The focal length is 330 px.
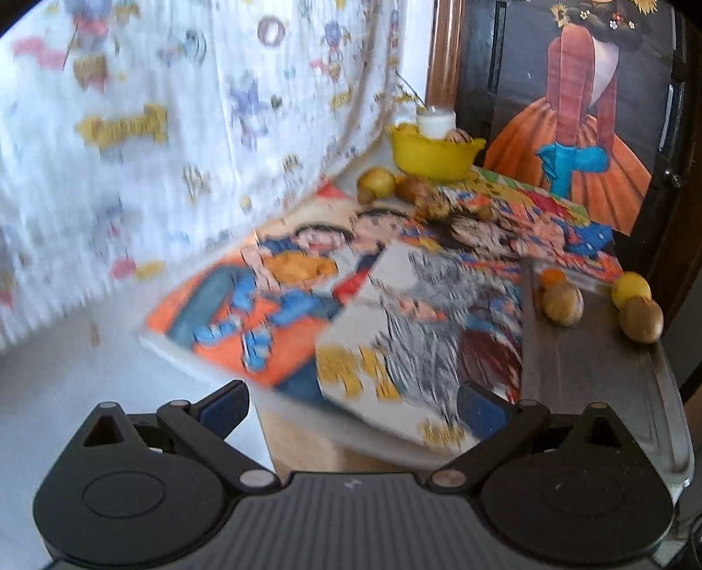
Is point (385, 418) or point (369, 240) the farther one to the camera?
point (369, 240)

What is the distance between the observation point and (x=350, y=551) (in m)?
0.04

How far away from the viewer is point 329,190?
51.4 cm

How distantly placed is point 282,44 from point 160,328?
289 millimetres

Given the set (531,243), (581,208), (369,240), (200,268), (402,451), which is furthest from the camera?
(581,208)

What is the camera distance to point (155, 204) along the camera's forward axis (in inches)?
8.21

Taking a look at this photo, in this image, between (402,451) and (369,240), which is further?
(369,240)

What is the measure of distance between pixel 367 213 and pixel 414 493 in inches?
17.86

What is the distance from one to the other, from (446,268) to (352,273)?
10.8cm

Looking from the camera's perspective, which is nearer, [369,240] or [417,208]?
[369,240]

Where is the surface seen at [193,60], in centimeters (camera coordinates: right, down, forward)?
(-11.7, -17.0, 18.2)

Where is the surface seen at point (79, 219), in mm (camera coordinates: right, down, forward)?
(-175, -45, 154)

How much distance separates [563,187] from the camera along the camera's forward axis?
86.4 cm

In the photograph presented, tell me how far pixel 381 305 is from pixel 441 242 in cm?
17.2

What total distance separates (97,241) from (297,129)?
24.0 centimetres

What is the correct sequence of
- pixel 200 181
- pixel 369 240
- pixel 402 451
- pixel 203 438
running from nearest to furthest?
pixel 203 438
pixel 402 451
pixel 200 181
pixel 369 240

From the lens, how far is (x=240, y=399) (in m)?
0.12

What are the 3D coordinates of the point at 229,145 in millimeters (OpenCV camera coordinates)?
(-105, -122, 252)

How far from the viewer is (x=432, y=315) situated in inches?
11.50

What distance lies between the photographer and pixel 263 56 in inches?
9.47

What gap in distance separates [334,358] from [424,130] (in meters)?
0.54

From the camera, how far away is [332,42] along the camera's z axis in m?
0.32

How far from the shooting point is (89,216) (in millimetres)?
161
